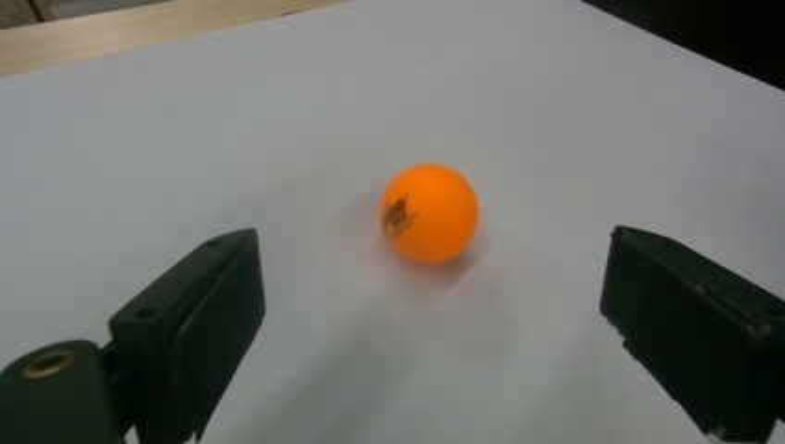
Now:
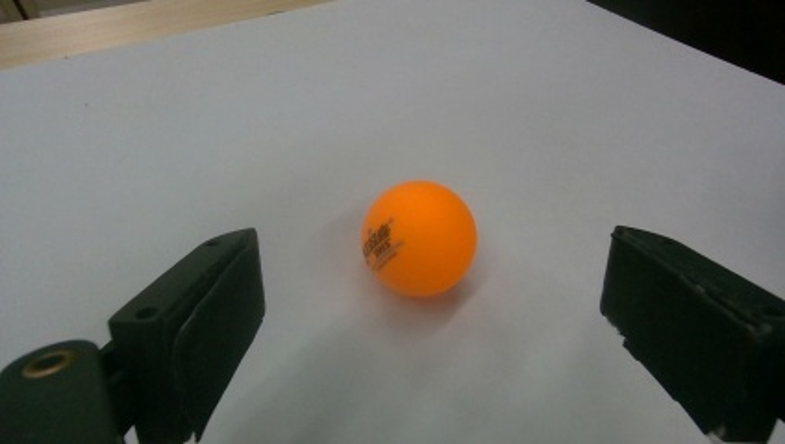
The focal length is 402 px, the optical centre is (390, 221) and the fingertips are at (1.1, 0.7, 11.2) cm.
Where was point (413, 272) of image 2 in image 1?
[425, 241]
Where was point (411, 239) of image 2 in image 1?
[424, 211]
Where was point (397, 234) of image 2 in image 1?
[411, 206]
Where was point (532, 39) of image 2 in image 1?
[532, 40]
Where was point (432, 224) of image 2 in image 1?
[441, 199]
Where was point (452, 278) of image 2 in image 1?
[458, 246]
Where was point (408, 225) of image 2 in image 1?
[421, 199]
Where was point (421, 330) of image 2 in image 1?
[430, 293]
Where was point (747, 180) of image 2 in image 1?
[731, 174]
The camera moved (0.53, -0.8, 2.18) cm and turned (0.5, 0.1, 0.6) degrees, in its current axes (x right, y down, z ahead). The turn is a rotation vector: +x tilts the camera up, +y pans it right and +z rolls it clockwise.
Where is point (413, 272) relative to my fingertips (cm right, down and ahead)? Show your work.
Match in image 1: (425, 241)
Lens distortion: small
Corrected for the turn = (425, 241) rotated by (-0.5, -0.1, -0.6) degrees = (425, 244)
Parallax in y = 244 - 272 = -28 px
Pixels from centre = 244 - 221 = 23 px
Depth = (focal length * move down - pixels from centre * move ahead) / parallax = (402 * (-0.8) - 23 * 2.18) / (-28) = (-321.6 - 50.14) / (-28) = -371.74 / (-28) = 13.3 cm
Right of the camera = (x - centre x) * depth / focal length = (413 - 390) * 13.3 / 402 = 0.8 cm
Down from the camera = (y - centre y) * depth / focal length = (272 - 221) * 13.3 / 402 = 1.7 cm
Offset = (right, down, depth) - fingertips = (0.8, 1.7, 13.3) - (1.1, 0.7, 11.2) = (-0.3, 1.0, 2.1) cm
Is that point where the fingertips would close? no
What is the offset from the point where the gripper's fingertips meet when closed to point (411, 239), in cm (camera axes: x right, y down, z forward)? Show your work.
Match in image 1: (424, 211)
Lens distortion: small
Corrected for the turn = (424, 211) rotated by (-0.5, -0.1, -0.6) degrees = (423, 214)
Parallax in y = 214 - 239 = -25 px
Pixels from centre = 214 - 221 = -7 px
Depth = (focal length * move down - pixels from centre * move ahead) / parallax = (402 * (-0.8) - (-7) * 2.18) / (-25) = (-321.6 - (-15.26)) / (-25) = -306.34 / (-25) = 12.3 cm
Right of the camera = (x - centre x) * depth / focal length = (411 - 390) * 12.3 / 402 = 0.6 cm
Down from the camera = (y - centre y) * depth / focal length = (239 - 221) * 12.3 / 402 = 0.6 cm
Offset = (right, down, depth) - fingertips = (0.6, 0.6, 12.3) - (1.1, 0.7, 11.2) = (-0.5, -0.1, 1.1) cm
Is that point where the fingertips would close? maybe
